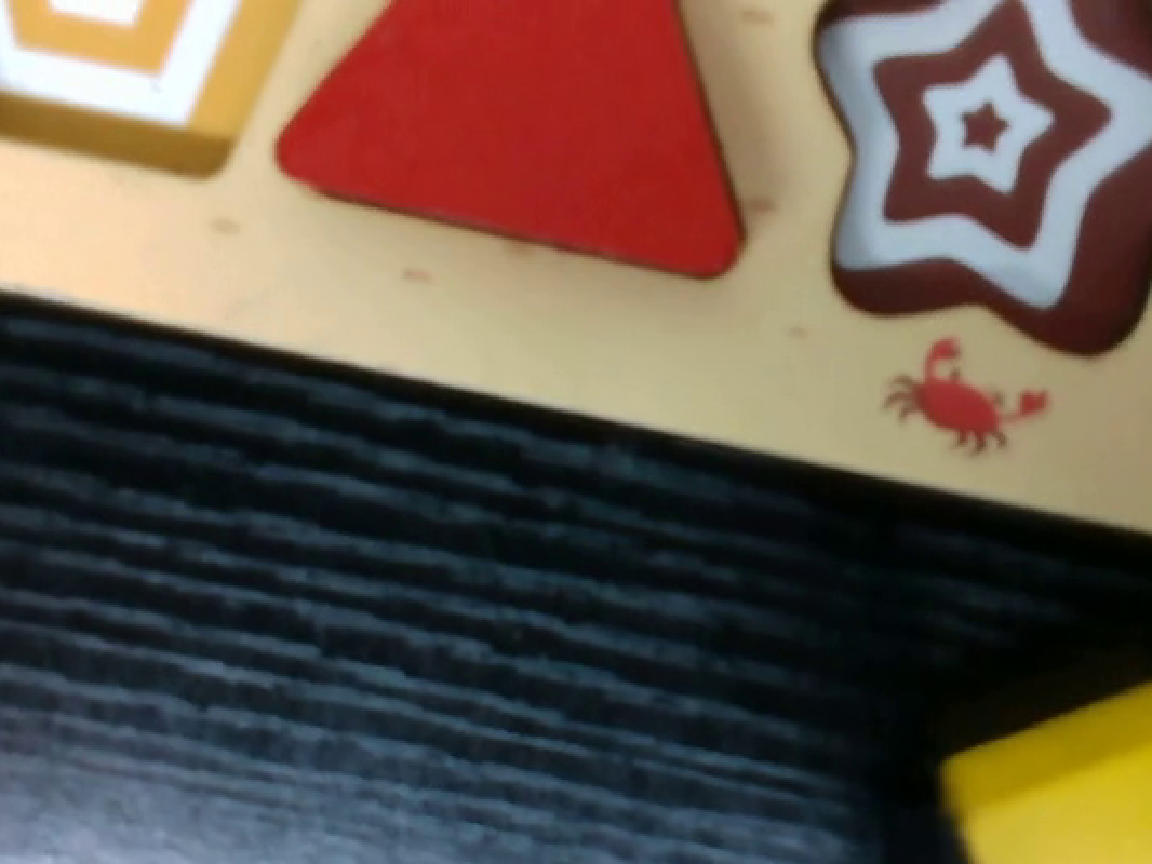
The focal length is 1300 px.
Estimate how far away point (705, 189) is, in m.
0.100
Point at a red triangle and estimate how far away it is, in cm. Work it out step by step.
Location: (506, 130)
Edge pixels: (338, 65), (717, 145)
Apparent size = √((717 − 338)² + (145 − 65)²) = 387 px
Actual size ≈ 2.9 cm
Depth = focal length × actual size / apparent size = 1300 × 2.9 / 387 = 9.7 cm
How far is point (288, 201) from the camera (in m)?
0.107
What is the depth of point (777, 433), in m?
0.109
